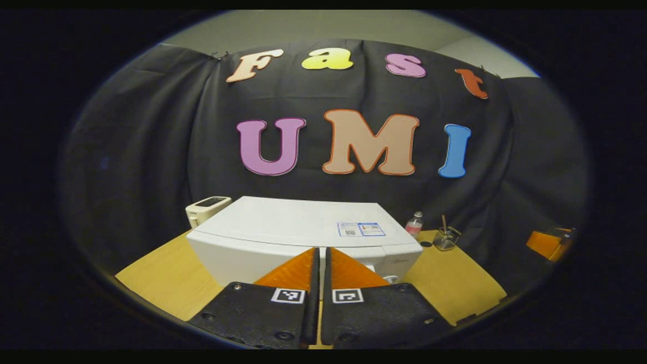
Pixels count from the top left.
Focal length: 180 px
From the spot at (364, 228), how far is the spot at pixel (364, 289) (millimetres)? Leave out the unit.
269
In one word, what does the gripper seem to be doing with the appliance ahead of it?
Approaching
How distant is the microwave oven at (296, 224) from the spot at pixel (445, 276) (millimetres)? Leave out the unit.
546
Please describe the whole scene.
A two-jaw gripper with orange and black parts points at a large white box-shaped appliance on a wooden table. A few small items, including a bottle and a clear container, stand to its right. Behind it hangs a black cloth with large colourful letters on it.
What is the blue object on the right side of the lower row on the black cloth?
It is a large blue letter I.
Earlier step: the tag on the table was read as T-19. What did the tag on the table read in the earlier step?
The tag read T-19.
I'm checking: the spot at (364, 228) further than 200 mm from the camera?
Yes.
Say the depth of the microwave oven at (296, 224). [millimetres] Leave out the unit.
337
